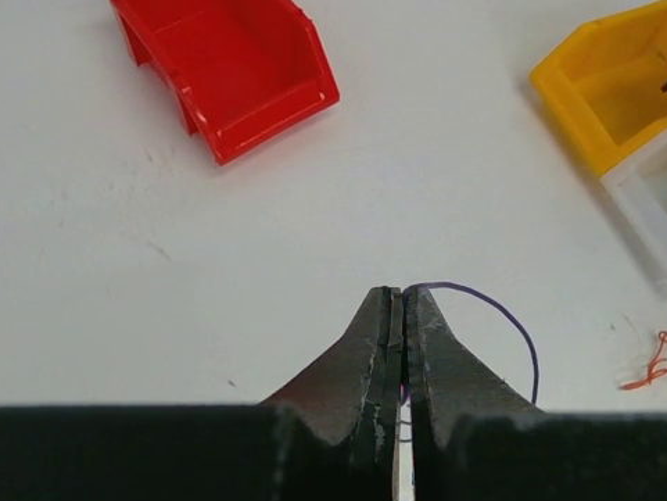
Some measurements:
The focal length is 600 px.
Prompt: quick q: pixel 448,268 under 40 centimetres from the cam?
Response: no

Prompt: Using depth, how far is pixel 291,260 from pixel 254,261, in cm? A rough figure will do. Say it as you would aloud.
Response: three centimetres

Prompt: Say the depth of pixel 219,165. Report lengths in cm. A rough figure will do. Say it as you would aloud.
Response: forty-nine centimetres

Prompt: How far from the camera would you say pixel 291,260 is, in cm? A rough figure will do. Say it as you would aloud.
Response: forty-nine centimetres

